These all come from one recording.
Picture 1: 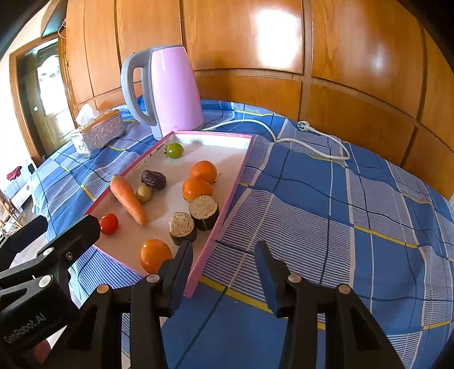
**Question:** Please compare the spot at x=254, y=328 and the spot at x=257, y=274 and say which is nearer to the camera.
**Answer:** spot at x=254, y=328

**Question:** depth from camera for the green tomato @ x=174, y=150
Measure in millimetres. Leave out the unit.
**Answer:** 308

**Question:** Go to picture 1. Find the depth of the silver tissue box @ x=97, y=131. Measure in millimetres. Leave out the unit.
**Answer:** 391

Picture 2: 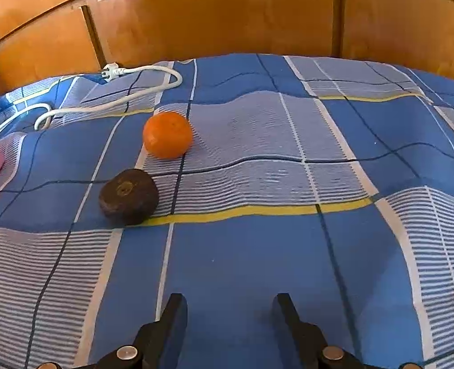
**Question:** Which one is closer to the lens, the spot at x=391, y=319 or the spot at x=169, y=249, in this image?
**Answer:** spot at x=391, y=319

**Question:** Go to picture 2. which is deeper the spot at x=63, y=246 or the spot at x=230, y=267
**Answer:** spot at x=63, y=246

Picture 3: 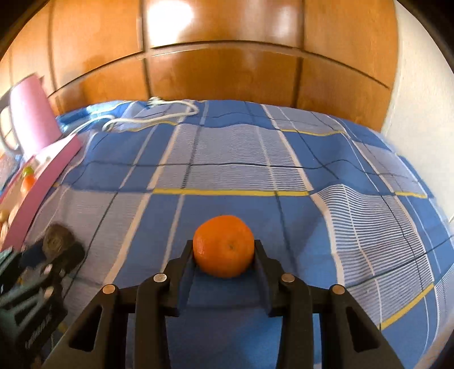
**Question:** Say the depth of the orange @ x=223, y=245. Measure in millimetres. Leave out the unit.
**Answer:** 95

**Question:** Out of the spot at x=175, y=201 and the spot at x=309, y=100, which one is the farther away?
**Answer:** spot at x=309, y=100

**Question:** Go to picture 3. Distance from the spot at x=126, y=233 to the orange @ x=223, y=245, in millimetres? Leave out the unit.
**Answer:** 91

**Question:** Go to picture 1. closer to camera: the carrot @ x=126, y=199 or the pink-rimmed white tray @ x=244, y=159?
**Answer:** carrot

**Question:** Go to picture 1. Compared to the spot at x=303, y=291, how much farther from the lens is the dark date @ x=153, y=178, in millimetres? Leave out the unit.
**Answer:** 176

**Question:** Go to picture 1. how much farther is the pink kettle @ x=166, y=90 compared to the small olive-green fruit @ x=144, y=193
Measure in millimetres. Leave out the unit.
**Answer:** 82

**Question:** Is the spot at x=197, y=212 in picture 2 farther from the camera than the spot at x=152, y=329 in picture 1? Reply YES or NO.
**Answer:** YES.

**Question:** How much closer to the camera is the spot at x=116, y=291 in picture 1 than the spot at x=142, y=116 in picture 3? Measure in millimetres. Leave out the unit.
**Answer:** 241

